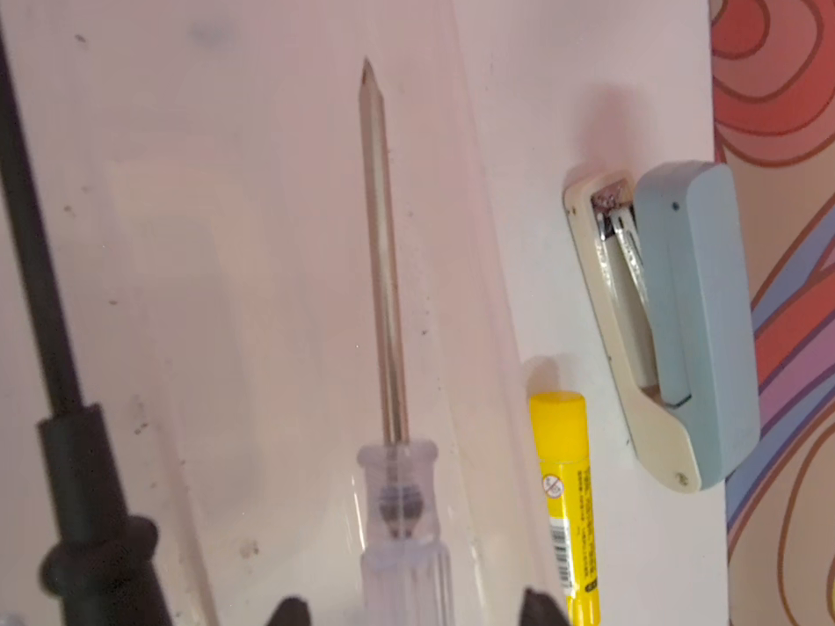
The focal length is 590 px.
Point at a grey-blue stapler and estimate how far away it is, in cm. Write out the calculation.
Location: (678, 323)
Endpoints: (644, 173), (707, 488)
Size in pixels = sqrt((707 - 644)^2 + (488 - 173)^2) = 321 px
Actual size ≈ 14.5 cm
Depth = focal length * actual size / size in pixels = 590 * 14.5 / 321 = 26.7 cm
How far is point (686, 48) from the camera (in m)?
0.34
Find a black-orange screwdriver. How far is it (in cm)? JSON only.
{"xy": [106, 569], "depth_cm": 8.3}
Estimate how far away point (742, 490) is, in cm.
40.7
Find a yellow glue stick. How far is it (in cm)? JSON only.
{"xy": [568, 505], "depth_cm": 26.2}
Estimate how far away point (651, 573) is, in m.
0.32
